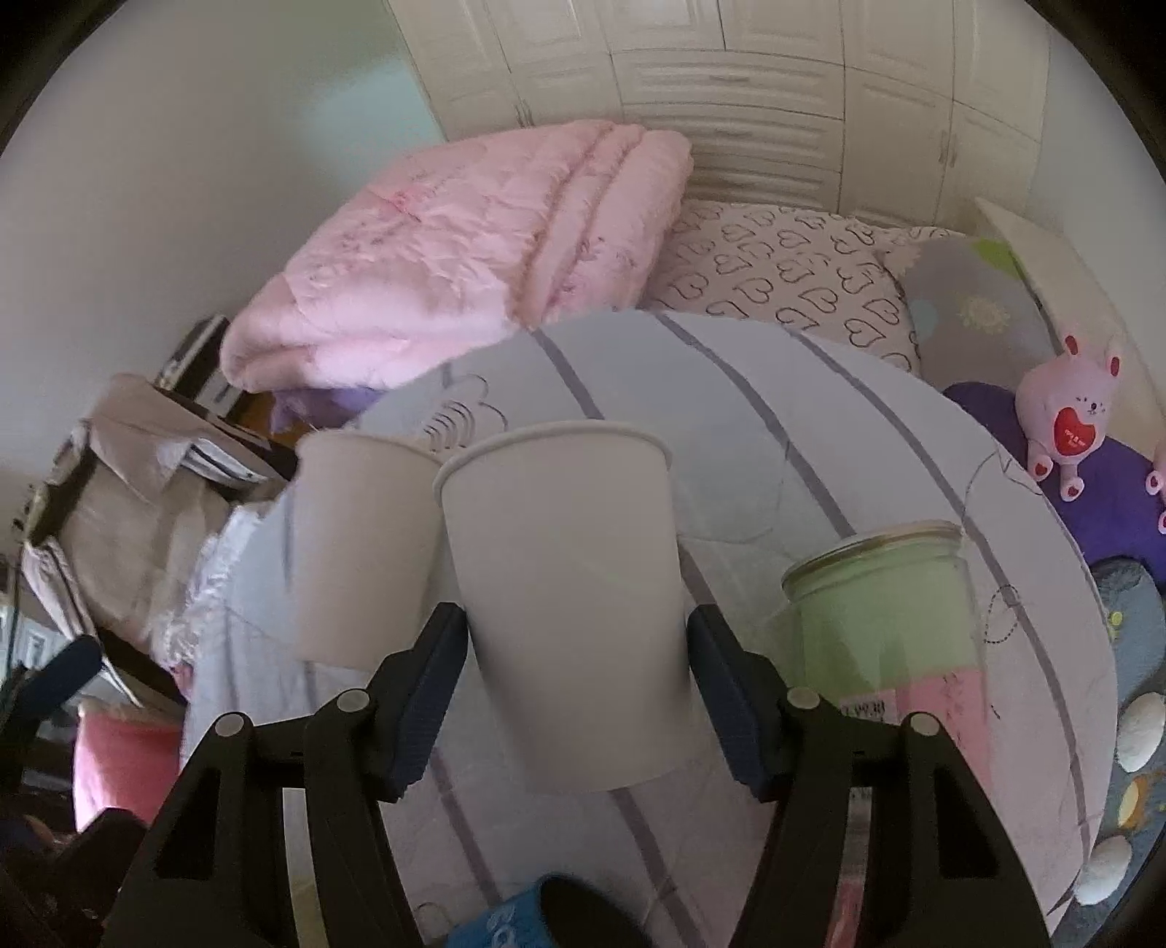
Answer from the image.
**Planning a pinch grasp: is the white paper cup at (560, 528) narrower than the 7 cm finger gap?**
yes

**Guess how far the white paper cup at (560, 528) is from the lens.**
10.0 cm

